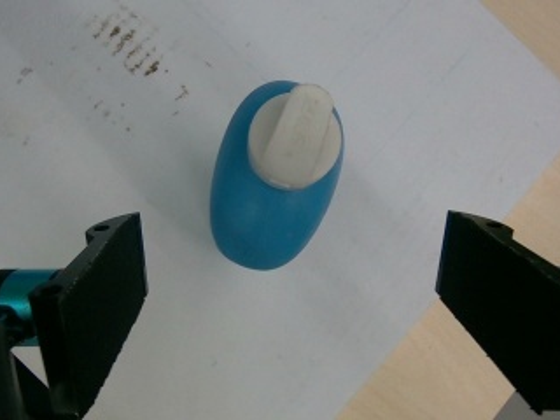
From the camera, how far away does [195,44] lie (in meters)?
0.324

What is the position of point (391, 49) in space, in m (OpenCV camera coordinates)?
(0.100, -0.145, 0.352)

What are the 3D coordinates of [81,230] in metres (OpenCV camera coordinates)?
(-0.161, 0.016, 0.295)

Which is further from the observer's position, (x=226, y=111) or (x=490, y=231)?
(x=226, y=111)

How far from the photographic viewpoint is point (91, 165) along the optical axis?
0.301 metres

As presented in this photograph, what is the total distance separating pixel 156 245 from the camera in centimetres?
30.4

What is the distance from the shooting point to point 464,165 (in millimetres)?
352

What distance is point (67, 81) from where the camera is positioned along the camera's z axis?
0.304 metres

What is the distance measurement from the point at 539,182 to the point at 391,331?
19.4cm

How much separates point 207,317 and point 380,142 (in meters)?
0.211

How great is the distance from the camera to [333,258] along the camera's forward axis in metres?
0.326

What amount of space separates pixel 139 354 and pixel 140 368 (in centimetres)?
1.1

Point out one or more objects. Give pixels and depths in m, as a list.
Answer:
- bottle [275,188]: 0.143 m

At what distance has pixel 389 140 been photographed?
0.344 m

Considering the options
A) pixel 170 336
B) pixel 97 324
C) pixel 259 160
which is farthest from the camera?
pixel 170 336

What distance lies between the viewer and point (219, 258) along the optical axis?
311 mm

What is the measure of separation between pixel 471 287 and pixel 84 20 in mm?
353
